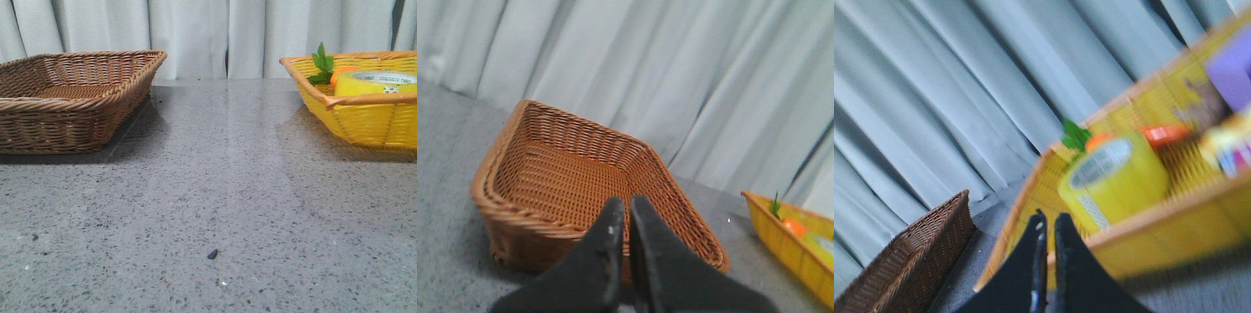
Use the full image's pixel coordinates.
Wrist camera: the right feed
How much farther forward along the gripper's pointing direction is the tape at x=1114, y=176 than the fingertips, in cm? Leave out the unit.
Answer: 18.1
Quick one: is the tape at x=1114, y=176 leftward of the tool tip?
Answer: no
